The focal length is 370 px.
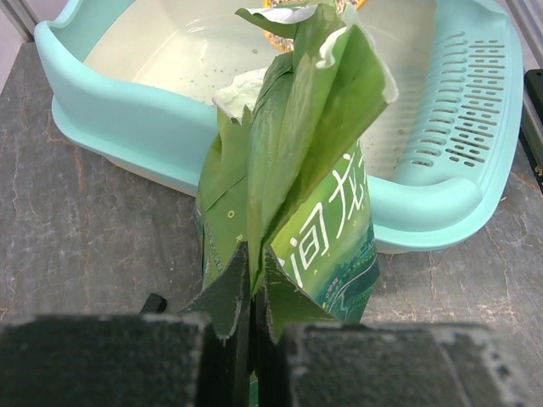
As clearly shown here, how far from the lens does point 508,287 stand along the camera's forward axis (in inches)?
14.45

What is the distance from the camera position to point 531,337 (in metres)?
0.35

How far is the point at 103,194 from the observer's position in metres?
0.44

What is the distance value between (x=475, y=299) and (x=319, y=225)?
0.26 m

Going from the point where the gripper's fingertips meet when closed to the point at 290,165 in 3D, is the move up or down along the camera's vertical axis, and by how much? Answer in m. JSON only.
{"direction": "up", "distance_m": 0.032}

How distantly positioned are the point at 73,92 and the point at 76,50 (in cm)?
9.9

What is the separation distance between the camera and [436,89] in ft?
1.20

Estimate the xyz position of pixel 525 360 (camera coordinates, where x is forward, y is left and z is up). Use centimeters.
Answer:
(33.7, -23.0, -14.3)

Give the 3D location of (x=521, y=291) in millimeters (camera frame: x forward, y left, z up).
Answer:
(365, -246, -86)

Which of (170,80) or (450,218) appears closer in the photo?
(450,218)

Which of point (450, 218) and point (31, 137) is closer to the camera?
point (450, 218)

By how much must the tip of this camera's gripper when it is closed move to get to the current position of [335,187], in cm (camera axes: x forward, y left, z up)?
(4.8, -4.1, 2.7)

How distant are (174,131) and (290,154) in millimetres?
206

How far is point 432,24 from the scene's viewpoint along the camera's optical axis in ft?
1.39

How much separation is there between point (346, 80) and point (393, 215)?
0.20 m

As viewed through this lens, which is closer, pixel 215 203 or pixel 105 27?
pixel 215 203

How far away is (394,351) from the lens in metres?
0.03

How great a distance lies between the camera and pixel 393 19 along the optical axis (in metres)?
0.45

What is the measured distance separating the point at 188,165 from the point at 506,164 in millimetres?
279

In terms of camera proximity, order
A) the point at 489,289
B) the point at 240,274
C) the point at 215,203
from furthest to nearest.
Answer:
the point at 489,289 → the point at 215,203 → the point at 240,274

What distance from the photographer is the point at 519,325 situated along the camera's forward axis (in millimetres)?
351

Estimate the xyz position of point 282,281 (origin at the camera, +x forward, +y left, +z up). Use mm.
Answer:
(103, -3, -22)

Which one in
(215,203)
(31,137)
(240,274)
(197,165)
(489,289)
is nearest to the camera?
(240,274)

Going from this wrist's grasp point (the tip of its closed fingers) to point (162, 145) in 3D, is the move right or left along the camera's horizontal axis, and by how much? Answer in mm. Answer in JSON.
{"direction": "left", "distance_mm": 91}

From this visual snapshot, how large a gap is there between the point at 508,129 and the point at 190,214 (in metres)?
0.33

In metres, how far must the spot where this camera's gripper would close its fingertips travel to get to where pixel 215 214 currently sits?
0.04

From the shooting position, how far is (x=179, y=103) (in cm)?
29.1
